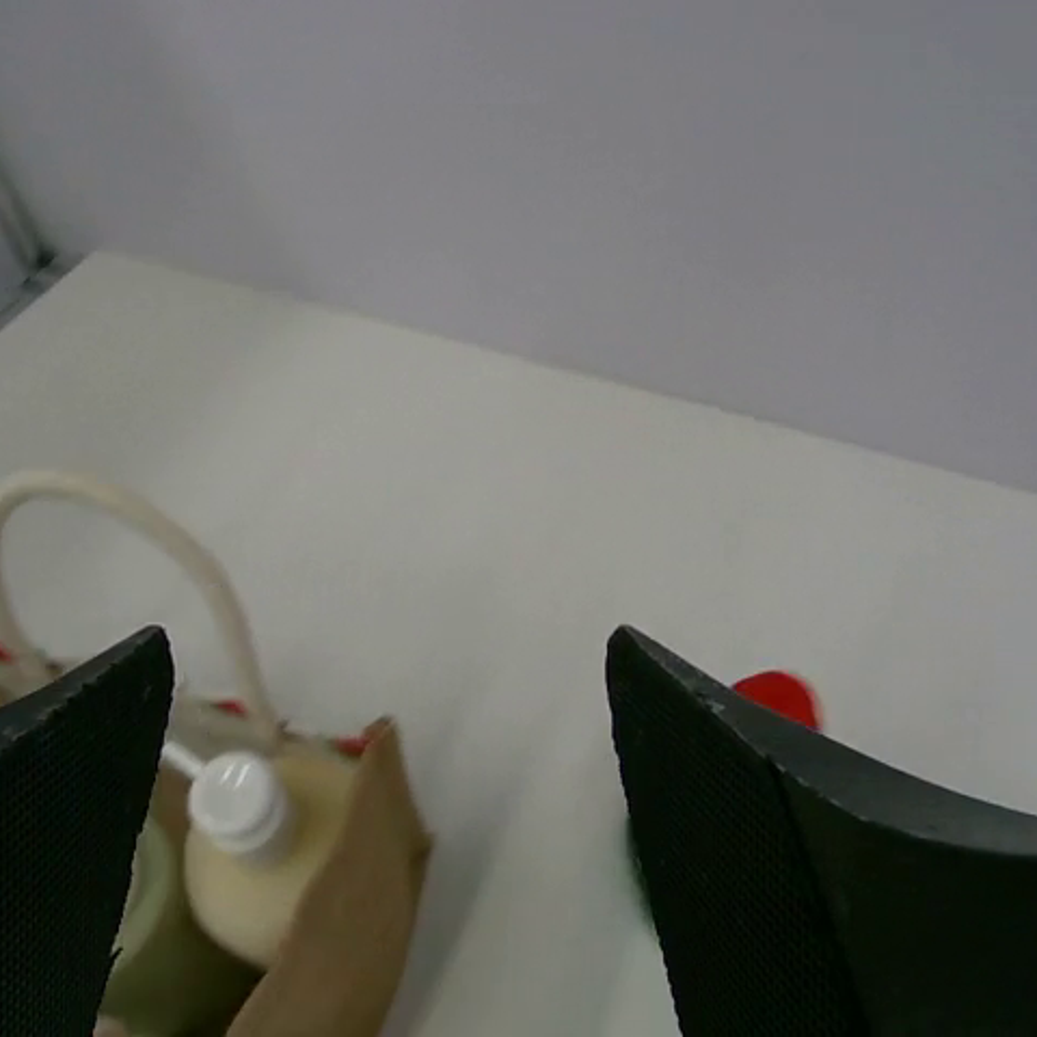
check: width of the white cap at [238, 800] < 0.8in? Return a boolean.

False

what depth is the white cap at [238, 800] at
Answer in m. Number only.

0.287

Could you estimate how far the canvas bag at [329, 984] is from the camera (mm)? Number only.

309

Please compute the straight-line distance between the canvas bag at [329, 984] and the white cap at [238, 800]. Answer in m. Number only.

0.083

